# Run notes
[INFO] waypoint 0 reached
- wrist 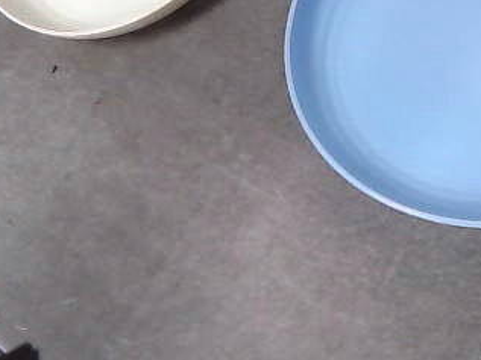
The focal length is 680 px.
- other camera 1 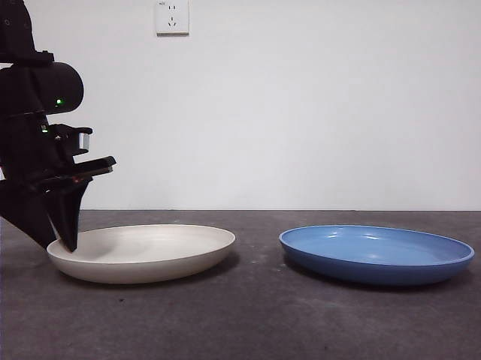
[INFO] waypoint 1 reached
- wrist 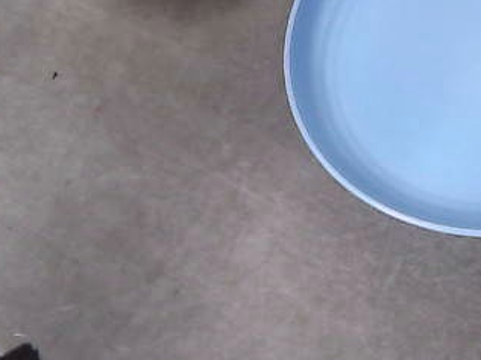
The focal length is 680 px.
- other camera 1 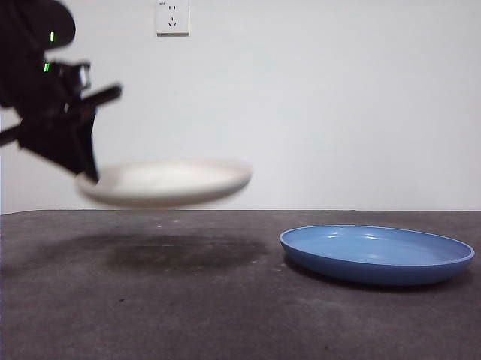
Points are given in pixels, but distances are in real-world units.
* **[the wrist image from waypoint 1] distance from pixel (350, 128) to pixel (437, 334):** 110 millimetres
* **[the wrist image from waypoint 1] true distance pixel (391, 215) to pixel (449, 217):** 26 millimetres
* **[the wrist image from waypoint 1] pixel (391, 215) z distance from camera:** 313 millimetres
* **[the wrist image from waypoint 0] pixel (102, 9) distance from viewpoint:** 423 millimetres
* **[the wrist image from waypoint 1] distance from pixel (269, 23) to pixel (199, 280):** 150 millimetres
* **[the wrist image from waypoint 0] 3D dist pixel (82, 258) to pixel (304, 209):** 128 millimetres
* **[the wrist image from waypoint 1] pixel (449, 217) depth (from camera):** 309 millimetres
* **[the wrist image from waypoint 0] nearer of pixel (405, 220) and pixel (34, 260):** pixel (405, 220)
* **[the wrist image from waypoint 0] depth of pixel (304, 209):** 344 millimetres
